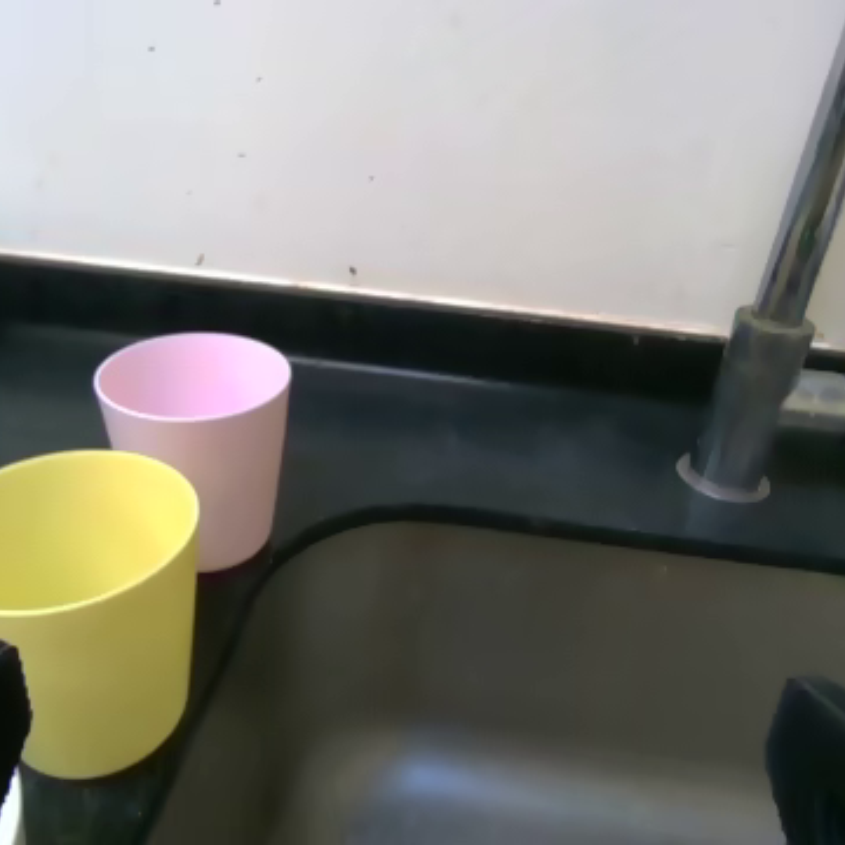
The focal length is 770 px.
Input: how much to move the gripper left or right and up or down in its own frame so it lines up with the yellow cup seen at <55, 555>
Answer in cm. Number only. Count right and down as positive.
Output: -11.8, +8.2
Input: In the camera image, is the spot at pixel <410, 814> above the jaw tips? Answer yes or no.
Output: no
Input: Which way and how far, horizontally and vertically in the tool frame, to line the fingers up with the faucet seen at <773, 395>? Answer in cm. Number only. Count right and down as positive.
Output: +17.6, +8.4
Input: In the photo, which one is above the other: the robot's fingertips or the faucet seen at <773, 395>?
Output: the faucet seen at <773, 395>
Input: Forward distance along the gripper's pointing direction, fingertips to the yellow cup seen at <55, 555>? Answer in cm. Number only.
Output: 13.5
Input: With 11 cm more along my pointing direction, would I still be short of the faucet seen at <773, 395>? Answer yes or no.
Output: yes
